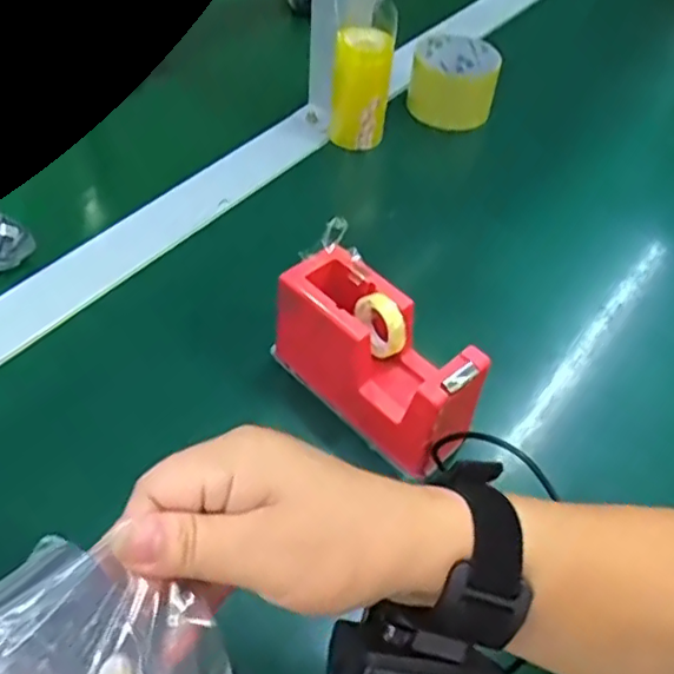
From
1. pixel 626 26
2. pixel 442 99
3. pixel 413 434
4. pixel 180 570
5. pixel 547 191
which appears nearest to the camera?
pixel 180 570

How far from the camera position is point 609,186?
1198mm

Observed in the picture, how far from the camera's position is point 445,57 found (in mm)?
725

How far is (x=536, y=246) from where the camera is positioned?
4.616ft

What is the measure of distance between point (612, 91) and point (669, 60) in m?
0.120

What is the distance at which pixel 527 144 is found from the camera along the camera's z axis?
132.6 cm

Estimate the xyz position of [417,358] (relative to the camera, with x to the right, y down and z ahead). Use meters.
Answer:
(0.050, 0.014, 0.439)

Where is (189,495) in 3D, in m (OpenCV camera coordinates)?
(-0.050, 0.054, 0.239)

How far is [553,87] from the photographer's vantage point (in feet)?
4.036

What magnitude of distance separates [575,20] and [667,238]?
1.265 feet

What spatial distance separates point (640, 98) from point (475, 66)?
50.2cm

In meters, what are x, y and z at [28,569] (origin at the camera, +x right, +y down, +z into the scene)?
(-0.098, 0.074, 0.226)

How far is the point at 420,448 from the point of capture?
399 millimetres

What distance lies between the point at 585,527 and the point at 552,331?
4.225 ft

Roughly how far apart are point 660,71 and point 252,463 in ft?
3.416

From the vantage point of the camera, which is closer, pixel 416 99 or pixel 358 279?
pixel 358 279

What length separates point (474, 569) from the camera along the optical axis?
25.3 cm

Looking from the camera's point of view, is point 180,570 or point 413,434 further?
point 413,434

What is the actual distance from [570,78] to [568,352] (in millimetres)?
588

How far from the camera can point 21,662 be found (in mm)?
198

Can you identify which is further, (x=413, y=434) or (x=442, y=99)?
(x=442, y=99)

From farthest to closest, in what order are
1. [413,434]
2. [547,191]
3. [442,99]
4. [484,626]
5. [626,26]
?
[547,191] → [626,26] → [442,99] → [413,434] → [484,626]

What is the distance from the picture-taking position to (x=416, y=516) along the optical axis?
249 mm
